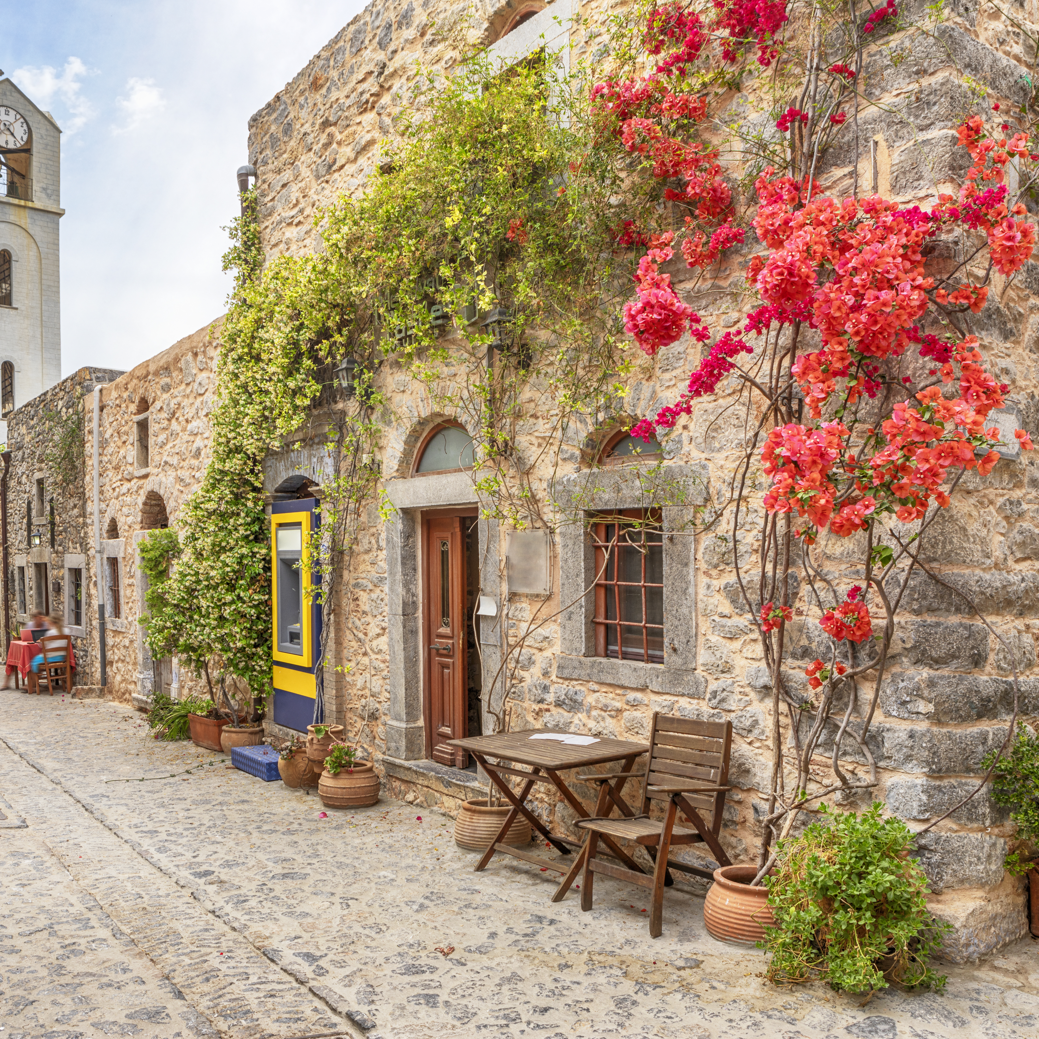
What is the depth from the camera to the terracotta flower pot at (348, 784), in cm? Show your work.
Edges: (317, 785), (379, 786)
Real size across the view ~ 40.4 cm
Size in pixels = sqrt((379 - 317)**2 + (786 - 785)**2) = 62 px
Focal length ~ 970 px
Distance from the camera = focal length * real size / size in pixels = 970 * 40.4 / 62 = 632.1 cm
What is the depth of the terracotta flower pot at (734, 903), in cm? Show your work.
Edges: (738, 864), (738, 943)
Real size across the view ~ 31.3 cm
Size in pixels = 943 - 864 = 79 px
Distance from the camera = focal length * real size / size in pixels = 970 * 31.3 / 79 = 384.3 cm
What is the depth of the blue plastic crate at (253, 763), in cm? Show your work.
Edges: (231, 758), (278, 758)
Real size across the view ~ 36.8 cm
Size in pixels = 278 - 231 = 47 px
Distance from the camera = focal length * real size / size in pixels = 970 * 36.8 / 47 = 759.5 cm
